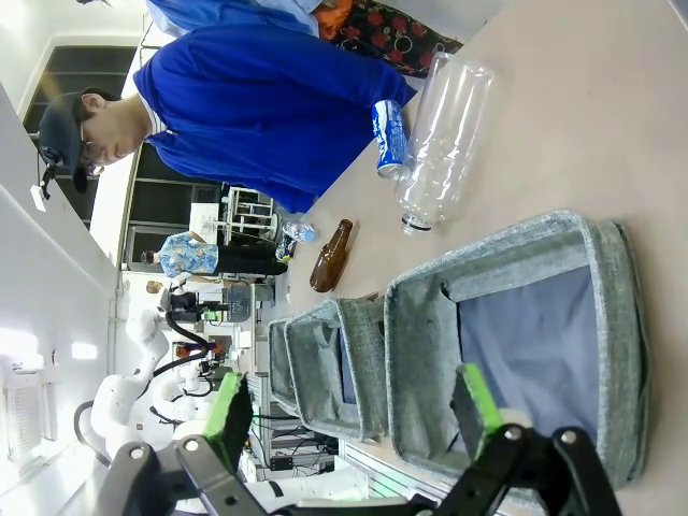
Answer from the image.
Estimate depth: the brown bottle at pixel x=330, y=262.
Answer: 81.3 centimeters.
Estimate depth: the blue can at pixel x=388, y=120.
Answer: 58.4 centimeters.
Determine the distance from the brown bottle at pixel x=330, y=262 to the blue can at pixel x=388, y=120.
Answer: Best guess: 33.5 centimeters.
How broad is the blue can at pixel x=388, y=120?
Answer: I'd say 4.5 centimeters.
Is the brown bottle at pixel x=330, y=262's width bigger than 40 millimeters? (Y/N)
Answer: Y.
